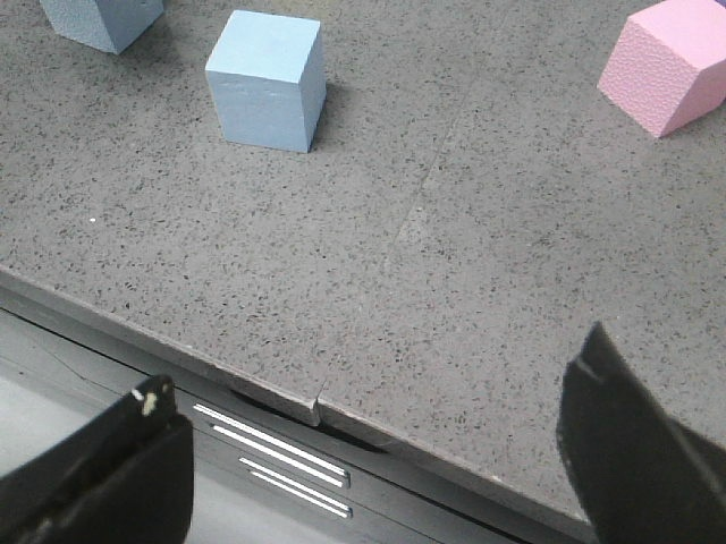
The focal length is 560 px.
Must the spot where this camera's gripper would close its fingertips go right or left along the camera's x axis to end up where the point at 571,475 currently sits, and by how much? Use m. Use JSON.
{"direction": "right", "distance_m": 0.039}

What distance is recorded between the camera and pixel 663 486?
79 millimetres

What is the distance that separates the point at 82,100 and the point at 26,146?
0.170 ft

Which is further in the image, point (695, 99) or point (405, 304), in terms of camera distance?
point (695, 99)

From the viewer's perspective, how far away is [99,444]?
0.085m

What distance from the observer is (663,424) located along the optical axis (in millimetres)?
87

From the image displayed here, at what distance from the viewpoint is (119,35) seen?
42.4 cm

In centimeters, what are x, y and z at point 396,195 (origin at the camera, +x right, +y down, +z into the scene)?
(2.4, -4.1, 36.3)

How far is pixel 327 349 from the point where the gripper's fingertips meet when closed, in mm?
193

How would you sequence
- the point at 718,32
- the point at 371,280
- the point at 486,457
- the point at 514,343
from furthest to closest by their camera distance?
the point at 718,32 → the point at 371,280 → the point at 514,343 → the point at 486,457

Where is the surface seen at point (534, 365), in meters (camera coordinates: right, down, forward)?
(0.095, 0.058, 0.303)

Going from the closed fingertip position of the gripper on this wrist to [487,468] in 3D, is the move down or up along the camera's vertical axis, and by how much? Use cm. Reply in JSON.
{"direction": "down", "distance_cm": 7.1}

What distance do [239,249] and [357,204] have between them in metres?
0.080

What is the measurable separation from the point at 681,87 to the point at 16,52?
47.6 cm

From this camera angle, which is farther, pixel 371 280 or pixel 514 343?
pixel 371 280

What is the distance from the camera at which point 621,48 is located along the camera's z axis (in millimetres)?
382

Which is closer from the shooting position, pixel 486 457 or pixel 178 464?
pixel 178 464

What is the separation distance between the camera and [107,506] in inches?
3.33

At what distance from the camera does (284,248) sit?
1.119 ft

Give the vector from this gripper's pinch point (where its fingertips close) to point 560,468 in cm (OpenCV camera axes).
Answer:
(9.5, 7.1, 15.9)

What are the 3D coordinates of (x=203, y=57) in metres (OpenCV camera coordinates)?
(-0.119, -0.155, 0.431)

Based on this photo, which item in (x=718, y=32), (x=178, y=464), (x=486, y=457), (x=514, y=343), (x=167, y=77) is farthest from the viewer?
(x=167, y=77)

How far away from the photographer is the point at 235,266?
0.334 m

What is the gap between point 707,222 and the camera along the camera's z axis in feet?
1.157

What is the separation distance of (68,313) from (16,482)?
0.956 feet

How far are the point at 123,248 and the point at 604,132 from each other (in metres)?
0.329

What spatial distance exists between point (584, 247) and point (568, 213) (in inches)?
1.02
